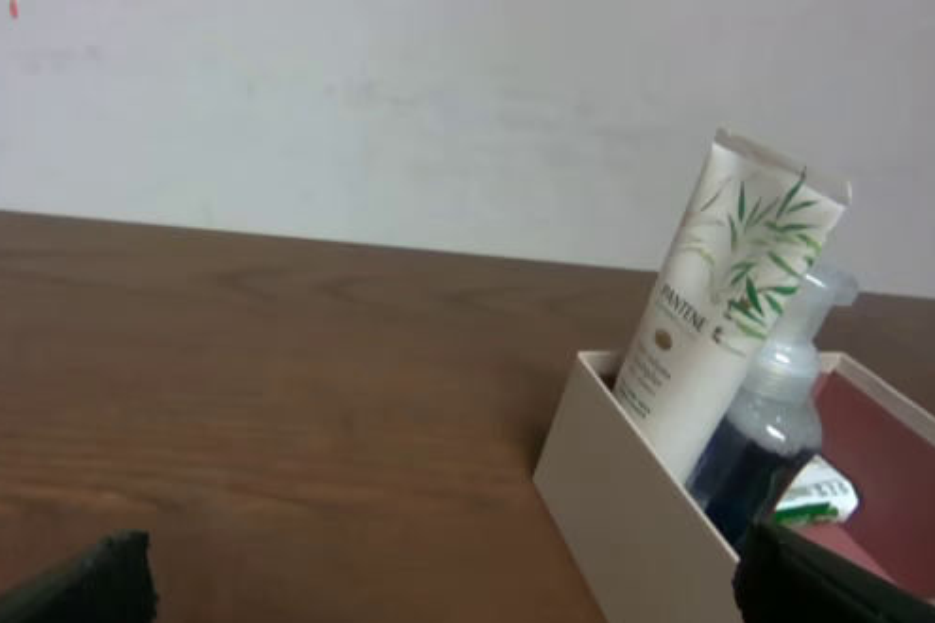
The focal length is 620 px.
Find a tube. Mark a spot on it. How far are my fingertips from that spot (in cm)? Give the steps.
Where the fingertips would meet: at (427, 557), depth ≈ 9.5 cm
Tube: at (762, 214), depth ≈ 22.8 cm
Forward = object depth − fingertip depth = 22.8 − 9.5 = 13.3 cm
Right of the fingertips ≈ 12.4 cm
Down from the fingertips ≈ -8.1 cm
Distance = √(forward² + right² + down²) = √(13.3² + 12.4² + (-8.1)²) = 19.9 cm
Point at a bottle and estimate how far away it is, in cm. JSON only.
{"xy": [765, 442], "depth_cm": 27.5}
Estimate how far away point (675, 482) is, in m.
0.243
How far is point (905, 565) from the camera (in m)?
0.336
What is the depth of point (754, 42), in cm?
57.0
